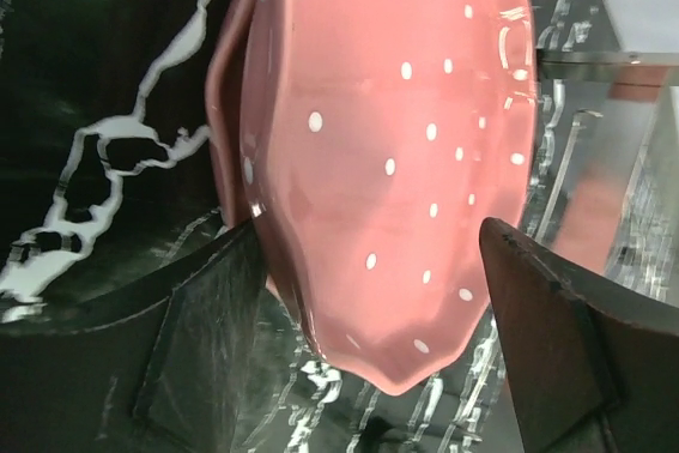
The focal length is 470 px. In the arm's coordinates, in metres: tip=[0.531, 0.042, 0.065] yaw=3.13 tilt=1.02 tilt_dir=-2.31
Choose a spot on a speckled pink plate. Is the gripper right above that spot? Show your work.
Speckled pink plate: pixel (387, 130)
Where the gripper would land: (339, 218)
Gap right in the image ≈ 0.025 m
Gap up in the image ≈ 0.029 m
Image right, in the arm's axes = (cos(yaw), sin(yaw)) = (cos(3.13), sin(3.13)) = (-1.000, 0.012)
Image up, in the arm's axes = (-sin(yaw), cos(yaw)) = (-0.012, -1.000)
Move = gap right * image right + gap up * image up = 0.025 * (-1.000, 0.012) + 0.029 * (-0.012, -1.000) = (-0.025, -0.029) m
Goal = tip + move = (0.531, 0.042) + (-0.025, -0.029) = (0.506, 0.013) m
Length of the move = sqrt((-0.025)^2 + (-0.029)^2) = 0.038 m
Lined up (within 0.02 m)? 0.038 >= 0.02, so no
